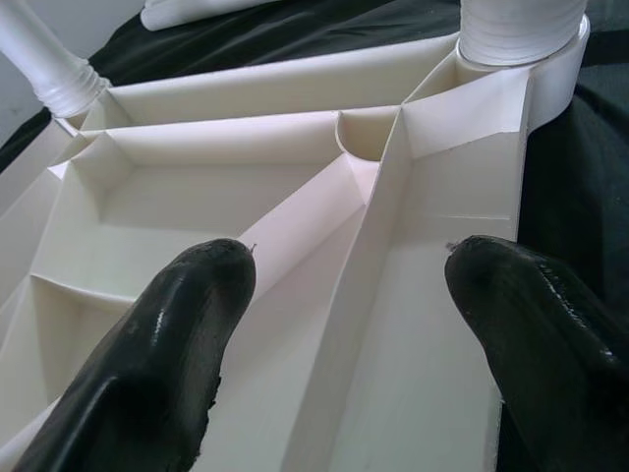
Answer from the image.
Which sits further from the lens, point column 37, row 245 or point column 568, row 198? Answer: point column 37, row 245
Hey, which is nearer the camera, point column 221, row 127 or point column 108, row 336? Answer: point column 108, row 336
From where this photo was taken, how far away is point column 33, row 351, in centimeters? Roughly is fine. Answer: 20
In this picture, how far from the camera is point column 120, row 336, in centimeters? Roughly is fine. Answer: 6
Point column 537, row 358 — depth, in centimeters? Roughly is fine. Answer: 7
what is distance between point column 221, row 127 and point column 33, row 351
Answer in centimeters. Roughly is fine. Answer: 15
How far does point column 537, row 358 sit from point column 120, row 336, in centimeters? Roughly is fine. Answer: 7
